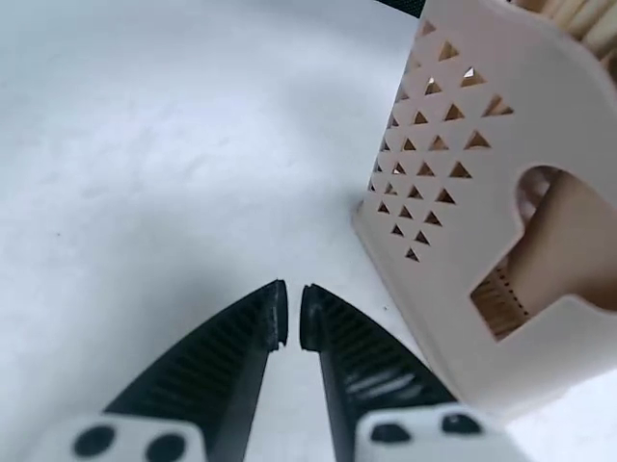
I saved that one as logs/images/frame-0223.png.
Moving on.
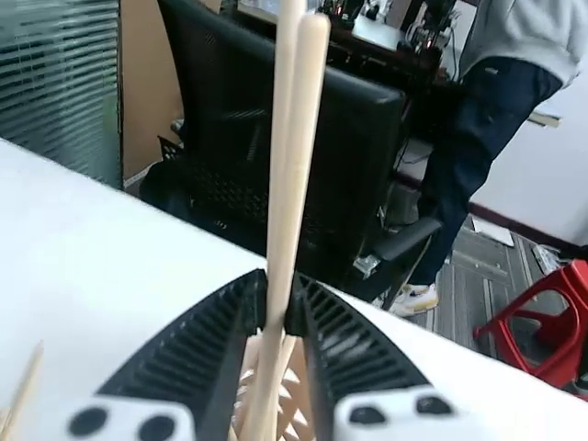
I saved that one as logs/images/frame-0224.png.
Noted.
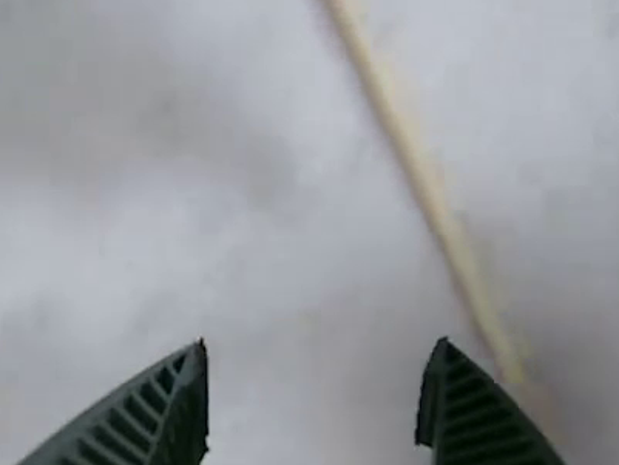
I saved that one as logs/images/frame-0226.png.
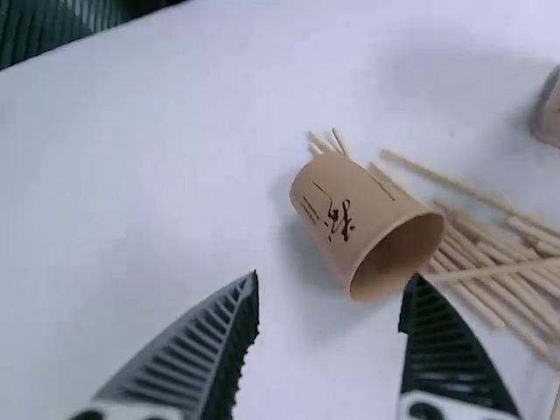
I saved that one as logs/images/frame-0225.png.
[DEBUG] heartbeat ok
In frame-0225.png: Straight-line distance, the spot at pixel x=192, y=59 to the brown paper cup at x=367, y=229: 270 mm.
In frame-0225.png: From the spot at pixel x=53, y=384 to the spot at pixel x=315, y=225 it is 268 mm.
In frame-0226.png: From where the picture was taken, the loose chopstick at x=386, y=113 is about 158 mm away.
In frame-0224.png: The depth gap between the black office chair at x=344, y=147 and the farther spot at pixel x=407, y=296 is 864 mm.
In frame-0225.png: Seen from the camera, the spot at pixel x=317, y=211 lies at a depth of 236 mm.
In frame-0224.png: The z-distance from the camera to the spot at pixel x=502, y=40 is 1033 mm.
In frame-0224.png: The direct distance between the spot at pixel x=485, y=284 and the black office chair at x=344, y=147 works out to 1286 mm.
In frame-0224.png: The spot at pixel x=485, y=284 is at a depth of 1576 mm.
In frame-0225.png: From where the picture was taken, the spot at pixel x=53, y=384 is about 331 mm away.
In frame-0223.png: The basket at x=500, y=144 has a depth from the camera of 141 mm.
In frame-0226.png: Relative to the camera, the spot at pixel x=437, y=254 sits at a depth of 168 mm.
